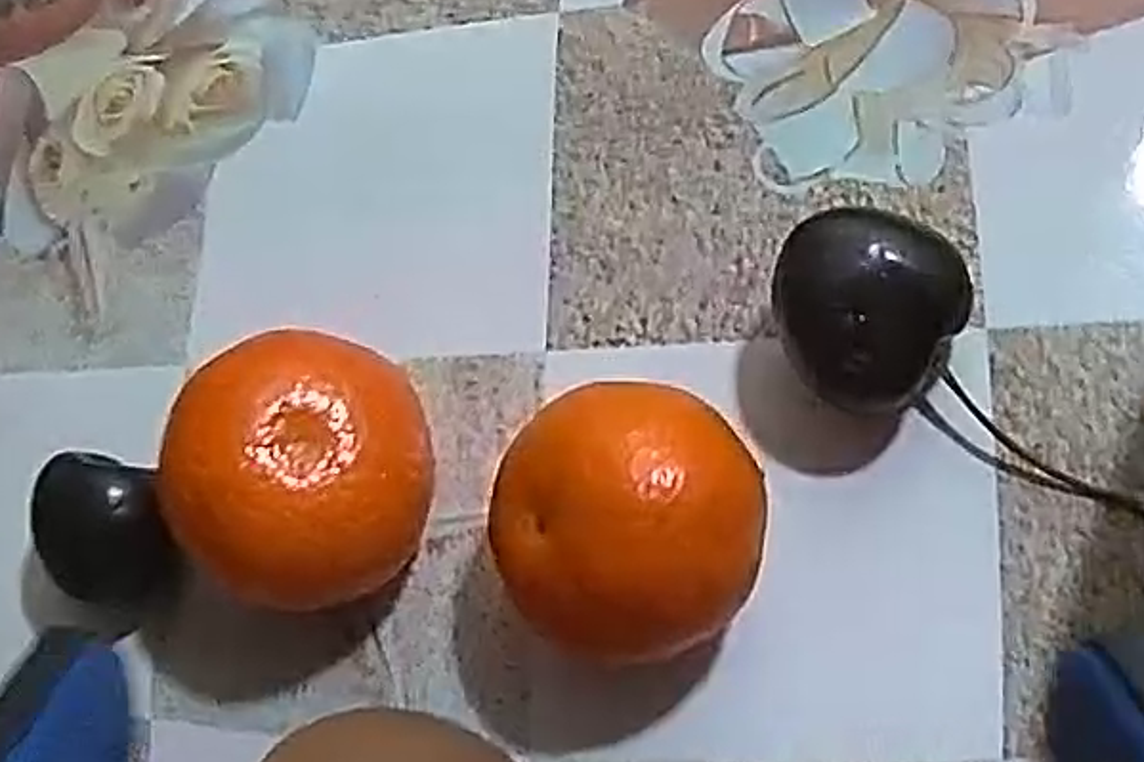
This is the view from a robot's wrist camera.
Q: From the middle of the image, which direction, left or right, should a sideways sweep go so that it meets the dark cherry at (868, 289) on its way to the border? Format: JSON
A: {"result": "right"}
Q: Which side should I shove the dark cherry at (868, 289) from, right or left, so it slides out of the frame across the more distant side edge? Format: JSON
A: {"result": "right"}
